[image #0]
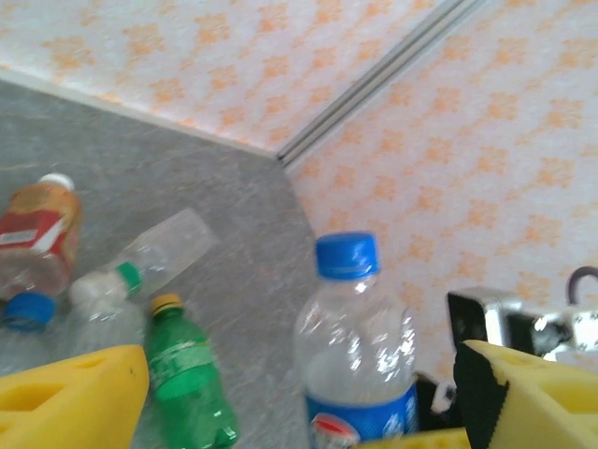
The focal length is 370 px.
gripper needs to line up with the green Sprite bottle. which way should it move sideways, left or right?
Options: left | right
left
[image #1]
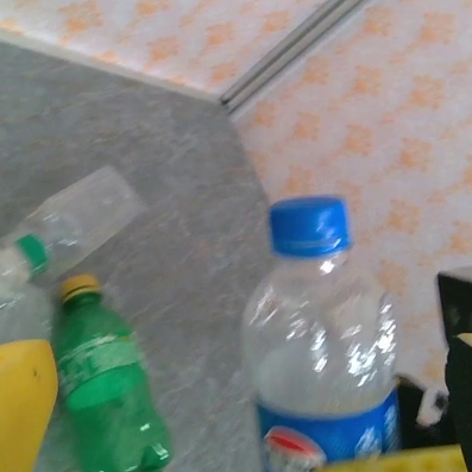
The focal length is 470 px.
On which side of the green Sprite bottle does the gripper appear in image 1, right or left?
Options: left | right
right
